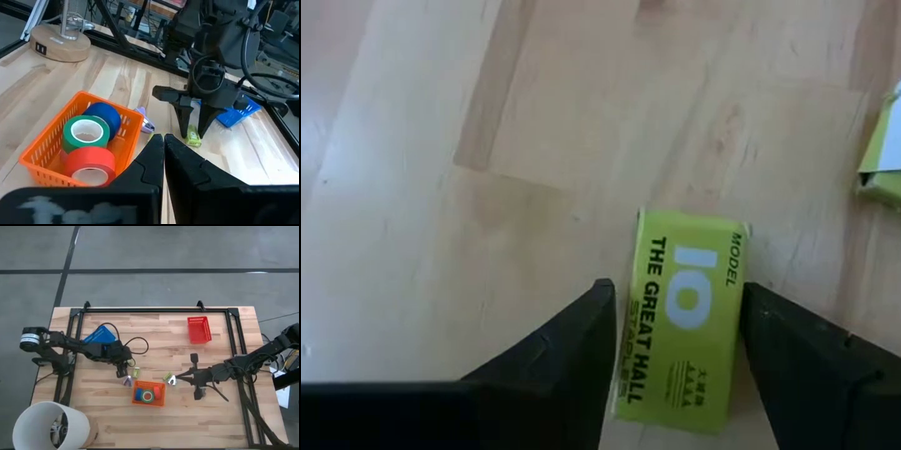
i need the depth for the small yellow-green box at 680,318
A. 9.5 cm
B. 6.6 cm
C. 13.6 cm
Answer:
A.
